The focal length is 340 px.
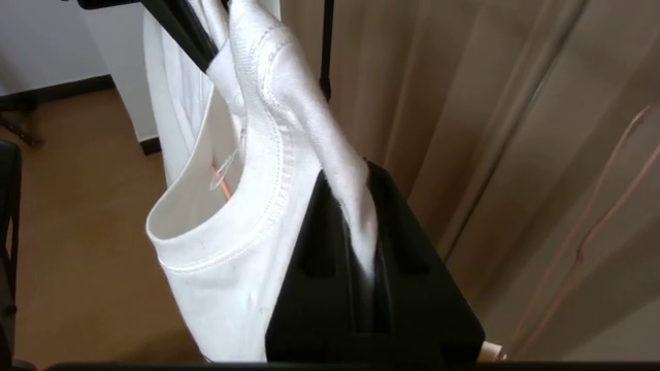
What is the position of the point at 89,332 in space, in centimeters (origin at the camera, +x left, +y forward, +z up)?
(84.5, 114.6, -50.9)

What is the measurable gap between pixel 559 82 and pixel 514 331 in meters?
0.83

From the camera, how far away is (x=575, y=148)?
0.72 m

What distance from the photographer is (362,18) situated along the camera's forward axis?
112.6 cm

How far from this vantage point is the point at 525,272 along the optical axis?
92.0cm

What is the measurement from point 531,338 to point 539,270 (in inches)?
12.05

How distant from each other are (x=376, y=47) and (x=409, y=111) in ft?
0.80

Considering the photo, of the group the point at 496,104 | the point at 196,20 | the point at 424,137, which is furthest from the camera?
the point at 424,137

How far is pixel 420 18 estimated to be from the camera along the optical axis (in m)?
0.91

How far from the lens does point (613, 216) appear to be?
700 millimetres

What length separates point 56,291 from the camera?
1.25 metres

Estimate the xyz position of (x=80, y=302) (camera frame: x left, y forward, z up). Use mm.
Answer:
(927, 1216, -429)

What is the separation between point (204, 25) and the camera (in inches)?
8.54

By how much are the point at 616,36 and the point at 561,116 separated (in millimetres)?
168

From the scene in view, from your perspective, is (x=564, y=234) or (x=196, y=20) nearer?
(x=196, y=20)

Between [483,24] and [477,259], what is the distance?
0.71 metres

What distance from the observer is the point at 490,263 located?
42.39 inches

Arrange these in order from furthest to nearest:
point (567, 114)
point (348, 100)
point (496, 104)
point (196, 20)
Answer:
1. point (348, 100)
2. point (496, 104)
3. point (567, 114)
4. point (196, 20)

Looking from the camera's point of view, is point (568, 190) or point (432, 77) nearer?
point (568, 190)

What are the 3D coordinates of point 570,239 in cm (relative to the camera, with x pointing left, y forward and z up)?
(-56.9, 78.1, -12.5)

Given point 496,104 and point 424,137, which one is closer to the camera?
point 496,104

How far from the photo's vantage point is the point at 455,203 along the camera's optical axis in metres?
1.06

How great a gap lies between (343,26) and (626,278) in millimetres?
1106
